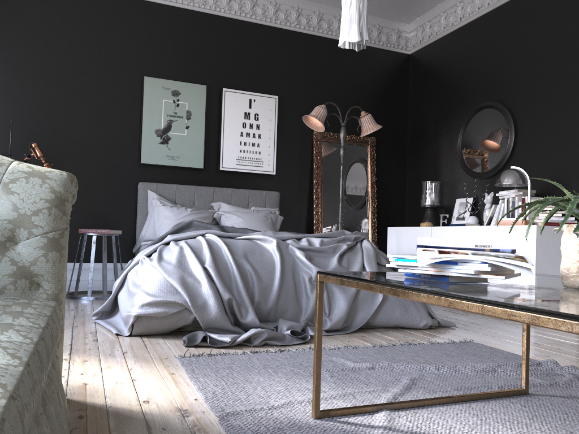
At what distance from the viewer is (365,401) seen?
2.13 meters

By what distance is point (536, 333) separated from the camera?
397 centimetres

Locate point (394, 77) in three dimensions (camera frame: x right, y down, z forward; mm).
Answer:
(1567, -2229, 7451)

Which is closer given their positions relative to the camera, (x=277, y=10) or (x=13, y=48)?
(x=13, y=48)

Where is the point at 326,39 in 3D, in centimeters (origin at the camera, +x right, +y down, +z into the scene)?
(52, -262, 702)

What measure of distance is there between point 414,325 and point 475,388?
5.18 feet

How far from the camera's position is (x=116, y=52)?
5961mm

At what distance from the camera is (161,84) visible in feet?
20.0

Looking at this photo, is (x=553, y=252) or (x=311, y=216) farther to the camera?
(x=311, y=216)

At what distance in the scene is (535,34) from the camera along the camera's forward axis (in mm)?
5437

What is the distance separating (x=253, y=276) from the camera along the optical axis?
11.9 ft

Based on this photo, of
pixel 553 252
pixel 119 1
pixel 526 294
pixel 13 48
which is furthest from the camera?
pixel 119 1

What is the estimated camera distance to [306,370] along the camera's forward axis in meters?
2.58

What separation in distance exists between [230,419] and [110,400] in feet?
1.77

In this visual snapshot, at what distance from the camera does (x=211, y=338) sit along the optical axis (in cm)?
325

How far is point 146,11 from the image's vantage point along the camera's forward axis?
6097 mm

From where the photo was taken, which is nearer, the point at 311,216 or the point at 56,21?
the point at 56,21

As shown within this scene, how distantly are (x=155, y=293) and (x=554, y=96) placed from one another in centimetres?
444

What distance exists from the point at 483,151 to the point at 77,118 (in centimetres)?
480

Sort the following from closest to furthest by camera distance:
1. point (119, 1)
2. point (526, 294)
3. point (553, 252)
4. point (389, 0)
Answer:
point (526, 294)
point (553, 252)
point (119, 1)
point (389, 0)

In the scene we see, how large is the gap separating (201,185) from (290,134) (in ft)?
4.65

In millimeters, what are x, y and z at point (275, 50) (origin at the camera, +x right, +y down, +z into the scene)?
(-194, -2370, 6729)

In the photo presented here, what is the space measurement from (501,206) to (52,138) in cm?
502
